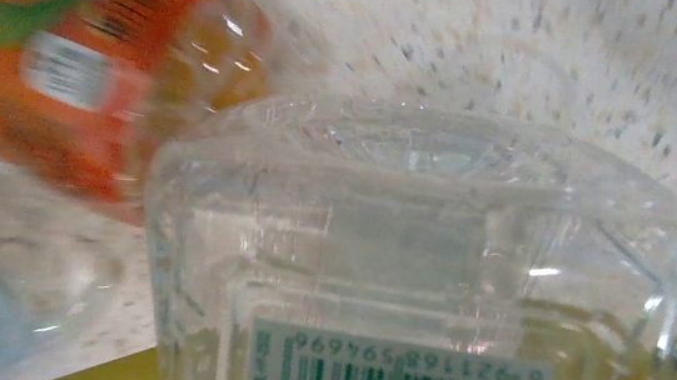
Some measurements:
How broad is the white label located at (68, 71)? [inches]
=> 0.4 inches
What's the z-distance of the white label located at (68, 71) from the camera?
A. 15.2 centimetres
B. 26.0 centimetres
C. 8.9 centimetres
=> C.
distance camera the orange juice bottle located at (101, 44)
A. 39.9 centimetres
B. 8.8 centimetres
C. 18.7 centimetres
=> B.
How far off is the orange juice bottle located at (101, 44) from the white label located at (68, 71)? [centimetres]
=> 0.8 centimetres
